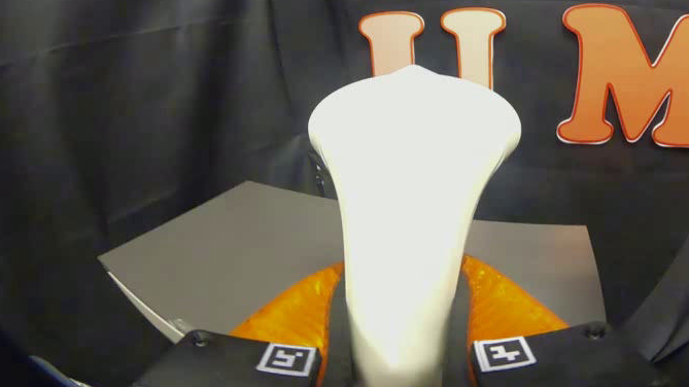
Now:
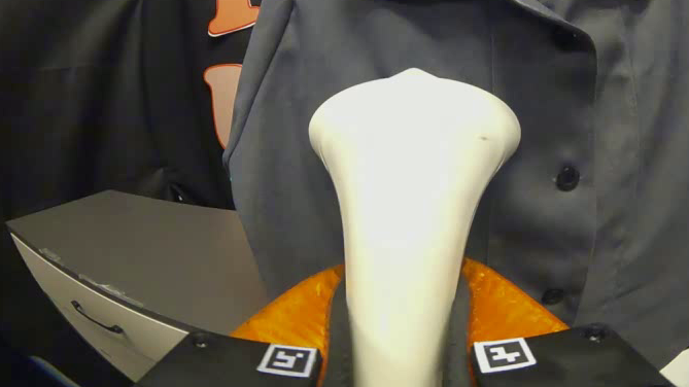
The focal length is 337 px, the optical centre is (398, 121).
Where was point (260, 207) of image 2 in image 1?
out of view
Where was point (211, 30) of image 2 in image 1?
out of view
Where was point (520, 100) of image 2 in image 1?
out of view
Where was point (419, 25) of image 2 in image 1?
out of view
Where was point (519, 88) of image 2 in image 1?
out of view
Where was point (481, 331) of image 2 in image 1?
on the gripper
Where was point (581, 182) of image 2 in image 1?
out of view
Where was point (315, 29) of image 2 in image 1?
out of view
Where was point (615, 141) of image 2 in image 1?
out of view
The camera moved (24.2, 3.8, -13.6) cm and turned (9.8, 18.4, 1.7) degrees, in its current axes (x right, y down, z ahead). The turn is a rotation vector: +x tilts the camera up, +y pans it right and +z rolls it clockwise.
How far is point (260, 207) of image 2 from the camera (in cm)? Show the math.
In image 1: out of view, so can't triangulate
Estimated depth ~ 18.1 cm
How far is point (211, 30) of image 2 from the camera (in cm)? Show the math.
In image 1: out of view, so can't triangulate
Estimated depth ~ 89.7 cm
